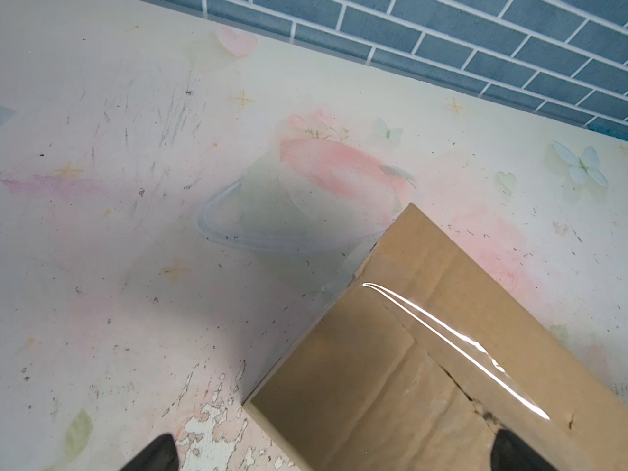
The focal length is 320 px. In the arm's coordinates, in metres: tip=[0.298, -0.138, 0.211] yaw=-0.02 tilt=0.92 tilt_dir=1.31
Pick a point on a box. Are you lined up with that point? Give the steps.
Box: at (425, 364)
Going straight down, the gripper lands at: (298, 438)
Error right in the image ~ 0.057 m
Error up in the image ~ 0.028 m
Image right, in the arm's axes = (cos(yaw), sin(yaw)) = (cos(-0.02), sin(-0.02)) = (1.000, -0.020)
Image up, in the arm's axes = (-sin(yaw), cos(yaw)) = (0.020, 1.000)
Move = error right * image right + error up * image up = 0.057 * (1.000, -0.020) + 0.028 * (0.020, 1.000) = (0.058, 0.027) m
New position = tip + move = (0.298, -0.138) + (0.058, 0.027) = (0.356, -0.111) m
Distance to move = sqrt(0.058**2 + 0.027**2) = 0.064 m
Lined up (within 0.02 m)? 0.064 >= 0.02, so no
